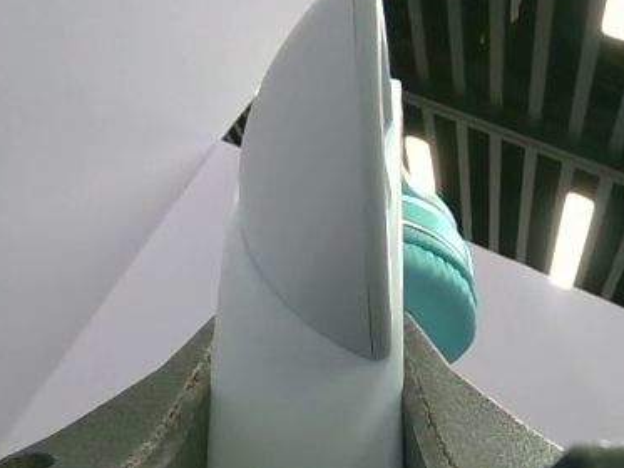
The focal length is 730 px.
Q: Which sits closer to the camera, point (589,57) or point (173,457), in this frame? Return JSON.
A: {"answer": "point (173,457)"}
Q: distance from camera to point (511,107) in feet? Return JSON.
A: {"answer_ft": 8.8}
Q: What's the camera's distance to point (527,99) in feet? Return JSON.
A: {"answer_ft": 8.6}
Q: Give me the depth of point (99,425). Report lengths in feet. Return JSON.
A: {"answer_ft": 0.3}
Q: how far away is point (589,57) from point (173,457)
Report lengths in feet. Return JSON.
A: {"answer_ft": 7.8}
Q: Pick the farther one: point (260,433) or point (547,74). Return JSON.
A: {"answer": "point (547,74)"}
